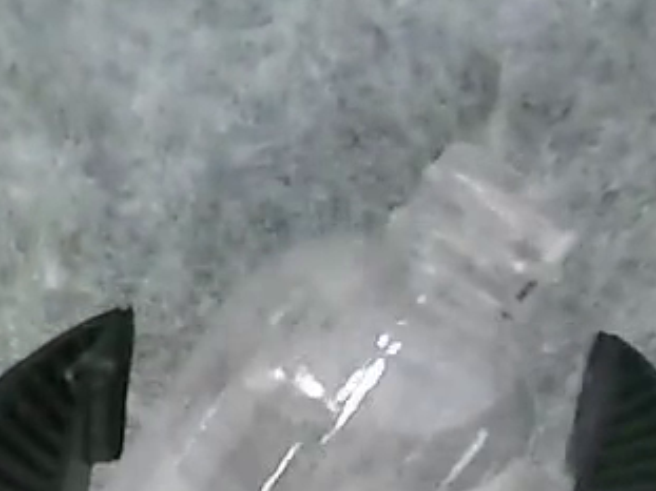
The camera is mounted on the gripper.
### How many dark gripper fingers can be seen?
Two dark gripper fingers can be seen.

### The uncapped bottle located at (376, 411) — depth?
5.9 in.

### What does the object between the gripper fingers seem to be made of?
It seems to be made of clear plastic.

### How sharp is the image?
Rather blurry and low in detail.

